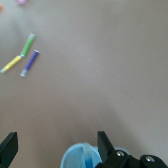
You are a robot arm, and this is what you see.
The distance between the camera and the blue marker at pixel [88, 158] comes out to 0.264 metres.
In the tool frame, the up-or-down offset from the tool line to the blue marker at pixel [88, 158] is 0.096 metres down.
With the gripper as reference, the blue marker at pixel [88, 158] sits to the right.
